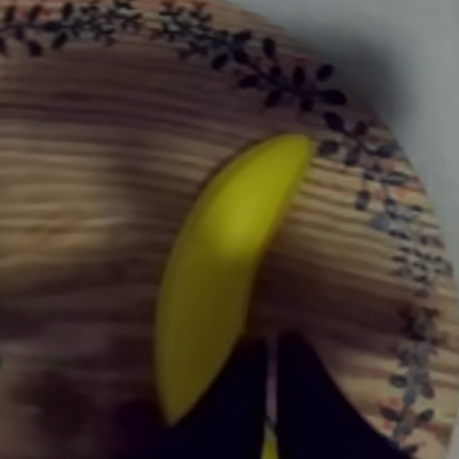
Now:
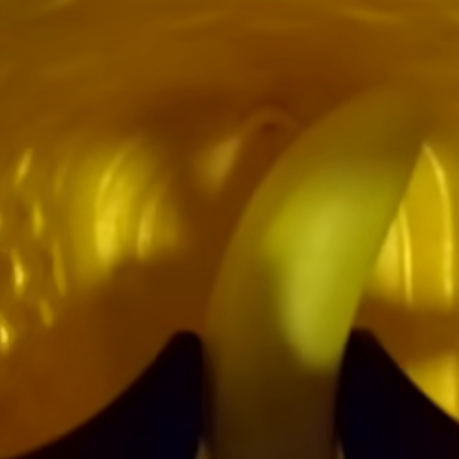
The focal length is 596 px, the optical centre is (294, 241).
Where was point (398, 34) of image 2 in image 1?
out of view
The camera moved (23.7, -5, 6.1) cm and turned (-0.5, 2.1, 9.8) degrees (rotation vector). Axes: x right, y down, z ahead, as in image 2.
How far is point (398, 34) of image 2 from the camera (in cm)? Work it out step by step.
In image 1: out of view, so can't triangulate
Depth: about 15.5 cm
